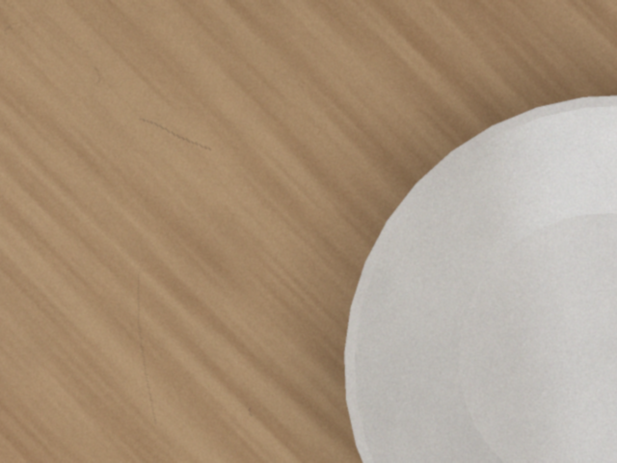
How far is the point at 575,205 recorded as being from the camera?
0.423 meters

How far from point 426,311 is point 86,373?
0.108 meters

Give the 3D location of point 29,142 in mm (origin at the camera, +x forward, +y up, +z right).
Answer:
(436, 28, -87)

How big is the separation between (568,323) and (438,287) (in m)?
0.042

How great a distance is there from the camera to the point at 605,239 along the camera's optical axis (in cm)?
42.5

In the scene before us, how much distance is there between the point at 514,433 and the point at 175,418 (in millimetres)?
105

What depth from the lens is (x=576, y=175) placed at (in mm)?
418

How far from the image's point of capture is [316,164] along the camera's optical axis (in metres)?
0.432

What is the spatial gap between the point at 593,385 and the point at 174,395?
5.08 inches

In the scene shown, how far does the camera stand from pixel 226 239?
1.424 feet

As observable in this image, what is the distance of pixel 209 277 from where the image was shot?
1.426 feet

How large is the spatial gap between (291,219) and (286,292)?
2.3 centimetres

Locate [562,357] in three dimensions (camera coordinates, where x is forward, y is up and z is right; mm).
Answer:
(427, -38, 77)

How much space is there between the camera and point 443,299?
1.390 feet

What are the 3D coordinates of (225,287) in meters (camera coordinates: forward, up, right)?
(0.435, -0.018, -0.026)

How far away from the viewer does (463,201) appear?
41.3cm

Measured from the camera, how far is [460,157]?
405 mm
